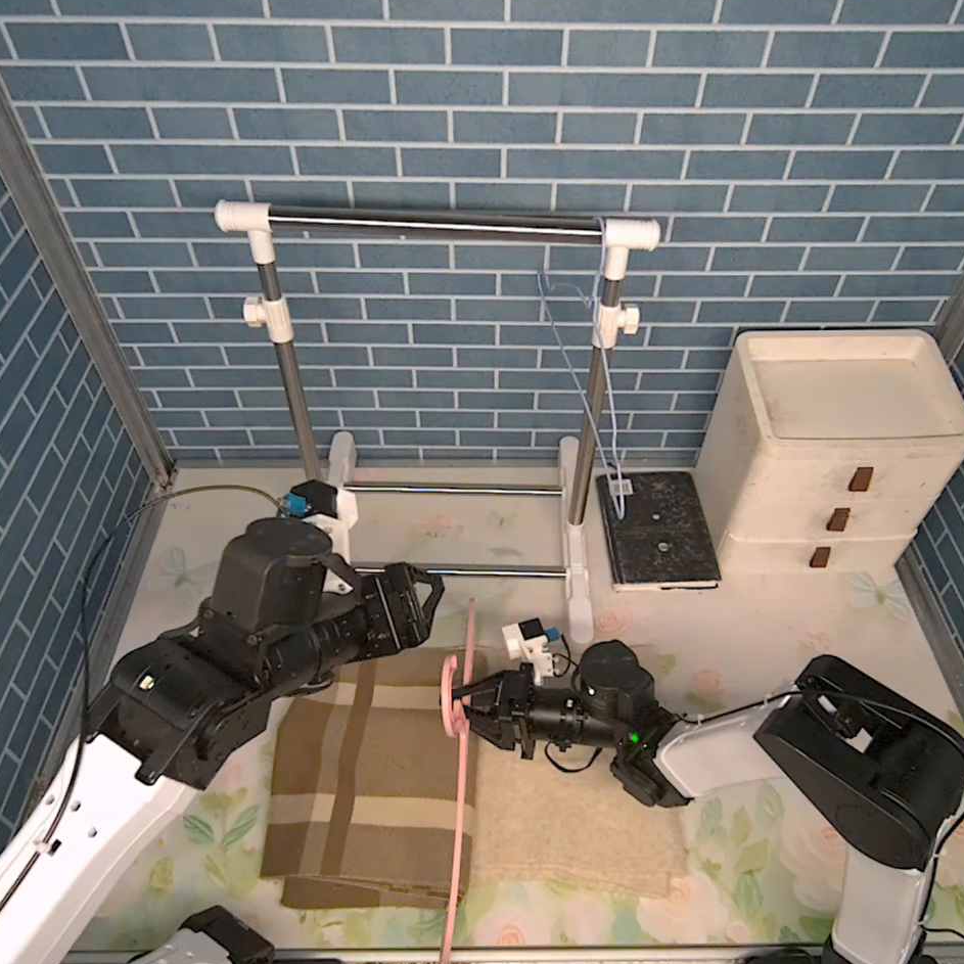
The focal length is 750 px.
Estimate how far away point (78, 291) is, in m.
0.99
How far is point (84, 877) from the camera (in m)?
0.41
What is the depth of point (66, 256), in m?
0.96
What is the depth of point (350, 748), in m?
0.86
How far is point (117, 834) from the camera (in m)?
0.41
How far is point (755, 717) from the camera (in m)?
0.58
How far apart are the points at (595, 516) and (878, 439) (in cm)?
41.2
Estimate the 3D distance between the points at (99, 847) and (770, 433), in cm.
81.3
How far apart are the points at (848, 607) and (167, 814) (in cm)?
94.2
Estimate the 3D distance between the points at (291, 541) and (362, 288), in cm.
63.3
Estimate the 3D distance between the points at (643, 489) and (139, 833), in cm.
90.1
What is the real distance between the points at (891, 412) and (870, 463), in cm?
10.0
